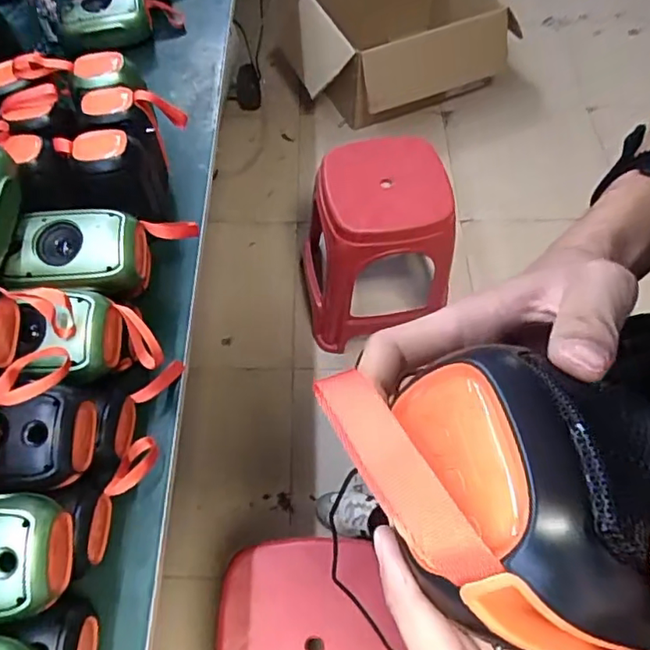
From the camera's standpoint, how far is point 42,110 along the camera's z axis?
2.179ft

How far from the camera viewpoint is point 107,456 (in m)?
0.575

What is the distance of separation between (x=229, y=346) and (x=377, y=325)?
428mm

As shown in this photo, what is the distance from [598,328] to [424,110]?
243.1 cm

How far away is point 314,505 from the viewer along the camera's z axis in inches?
54.02

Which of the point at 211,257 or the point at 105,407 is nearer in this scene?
the point at 105,407

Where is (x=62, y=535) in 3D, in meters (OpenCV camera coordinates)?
(-0.225, 0.180, 0.476)

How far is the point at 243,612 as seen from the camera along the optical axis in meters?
0.846

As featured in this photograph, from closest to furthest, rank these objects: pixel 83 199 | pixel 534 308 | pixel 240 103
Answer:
pixel 534 308, pixel 83 199, pixel 240 103

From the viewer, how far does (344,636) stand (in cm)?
83.2

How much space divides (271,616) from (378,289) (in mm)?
1151

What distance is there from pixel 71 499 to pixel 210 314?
1116 millimetres

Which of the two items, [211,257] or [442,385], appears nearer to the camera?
[442,385]

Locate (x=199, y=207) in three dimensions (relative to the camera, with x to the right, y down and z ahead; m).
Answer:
(-0.194, -0.182, 0.847)

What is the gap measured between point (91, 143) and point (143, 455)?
367 millimetres

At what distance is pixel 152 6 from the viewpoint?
0.991 m

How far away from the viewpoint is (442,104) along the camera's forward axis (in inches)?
94.80

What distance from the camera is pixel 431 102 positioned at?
2.386 metres

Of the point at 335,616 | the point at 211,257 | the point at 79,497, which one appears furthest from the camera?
the point at 211,257

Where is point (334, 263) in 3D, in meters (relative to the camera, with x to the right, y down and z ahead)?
(0.021, -0.149, 1.343)

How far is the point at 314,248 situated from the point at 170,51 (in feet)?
2.706

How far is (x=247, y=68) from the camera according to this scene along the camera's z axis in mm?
2153

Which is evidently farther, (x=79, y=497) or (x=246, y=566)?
(x=246, y=566)
